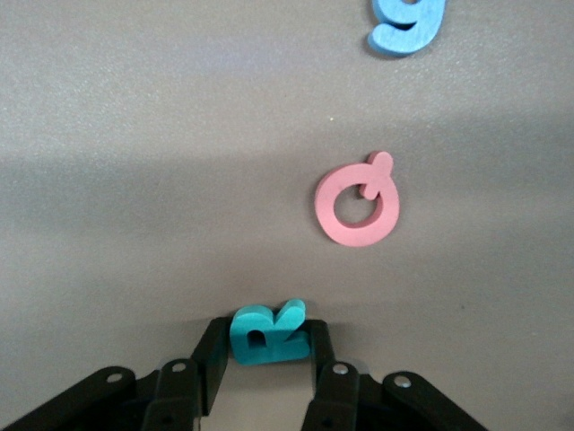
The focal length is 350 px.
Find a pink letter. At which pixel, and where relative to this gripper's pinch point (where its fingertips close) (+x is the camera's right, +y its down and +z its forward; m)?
[358, 205], offset (0.038, -0.068, -0.023)

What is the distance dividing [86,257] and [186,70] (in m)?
0.088

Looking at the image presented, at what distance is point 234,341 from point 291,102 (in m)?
0.101

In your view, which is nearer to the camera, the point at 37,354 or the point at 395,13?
the point at 395,13

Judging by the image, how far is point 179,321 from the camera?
0.155m

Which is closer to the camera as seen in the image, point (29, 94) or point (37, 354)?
point (29, 94)

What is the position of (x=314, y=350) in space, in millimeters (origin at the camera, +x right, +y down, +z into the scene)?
(9, 50, 133)

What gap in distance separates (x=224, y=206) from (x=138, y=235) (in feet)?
0.127

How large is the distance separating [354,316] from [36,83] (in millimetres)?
158

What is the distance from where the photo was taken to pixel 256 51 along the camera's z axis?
0.128 m

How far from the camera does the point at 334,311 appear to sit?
15.3 centimetres

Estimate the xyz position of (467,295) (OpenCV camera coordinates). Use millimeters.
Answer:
(78, 33, 151)

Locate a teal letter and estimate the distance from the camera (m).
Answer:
(268, 334), 0.146 m

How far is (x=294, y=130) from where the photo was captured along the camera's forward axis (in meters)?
0.135

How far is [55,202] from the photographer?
142 millimetres

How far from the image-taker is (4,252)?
148 millimetres

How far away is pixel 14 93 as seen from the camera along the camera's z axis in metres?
0.132

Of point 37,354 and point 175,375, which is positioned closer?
point 175,375

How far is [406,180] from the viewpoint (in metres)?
0.139
